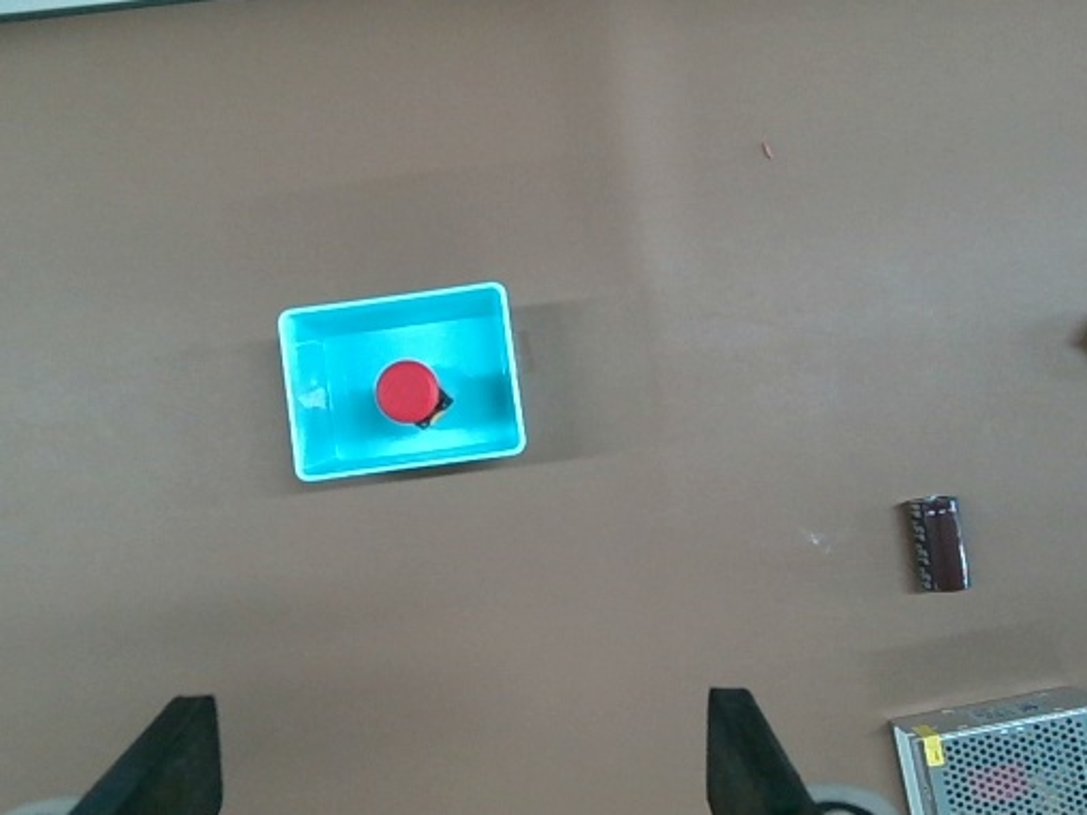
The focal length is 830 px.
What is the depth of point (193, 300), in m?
0.593
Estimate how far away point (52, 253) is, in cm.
59.7
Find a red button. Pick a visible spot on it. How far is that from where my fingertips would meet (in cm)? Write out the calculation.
Where the fingertips would meet: at (468, 712), depth ~ 16.4 cm
Red button: at (407, 390), depth ~ 50.7 cm
Forward = object depth - fingertip depth = 50.7 - 16.4 = 34.3 cm
Right of the fingertips ~ -5.8 cm
Down from the fingertips ~ -6.7 cm
Total distance = sqrt(forward**2 + right**2 + down**2) = sqrt(34.3**2 + (-5.8)**2 + (-6.7)**2) = 35.4 cm
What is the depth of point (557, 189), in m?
0.590
